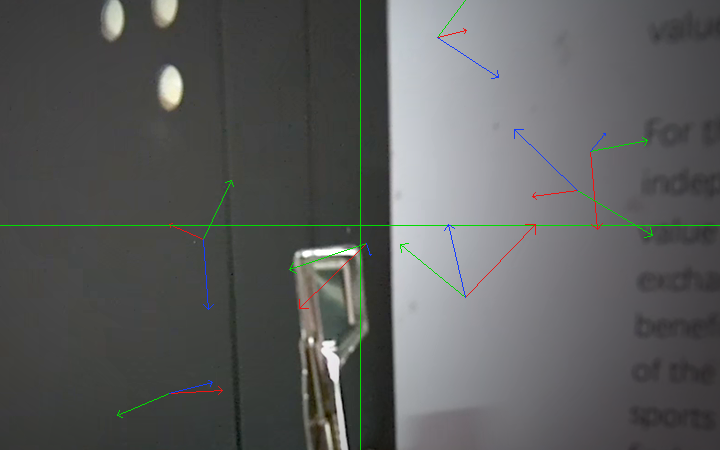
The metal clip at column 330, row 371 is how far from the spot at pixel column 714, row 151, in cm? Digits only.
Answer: 6.0
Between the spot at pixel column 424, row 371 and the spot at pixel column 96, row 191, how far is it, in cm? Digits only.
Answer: 8.7
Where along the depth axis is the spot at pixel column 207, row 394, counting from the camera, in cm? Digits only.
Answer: 12.3
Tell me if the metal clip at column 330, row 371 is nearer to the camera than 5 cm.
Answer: No.
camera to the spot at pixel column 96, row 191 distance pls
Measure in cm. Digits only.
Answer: 14.2
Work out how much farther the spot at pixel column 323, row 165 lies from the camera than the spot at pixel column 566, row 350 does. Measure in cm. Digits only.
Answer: 2.6
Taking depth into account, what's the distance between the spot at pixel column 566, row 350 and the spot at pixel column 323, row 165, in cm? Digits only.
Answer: 5.1
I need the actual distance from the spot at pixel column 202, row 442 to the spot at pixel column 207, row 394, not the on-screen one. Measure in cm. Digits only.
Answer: 1.0
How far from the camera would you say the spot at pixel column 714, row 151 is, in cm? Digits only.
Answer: 7.9
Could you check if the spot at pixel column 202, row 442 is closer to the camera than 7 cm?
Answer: No.
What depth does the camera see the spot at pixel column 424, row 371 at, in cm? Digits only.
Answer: 9.5
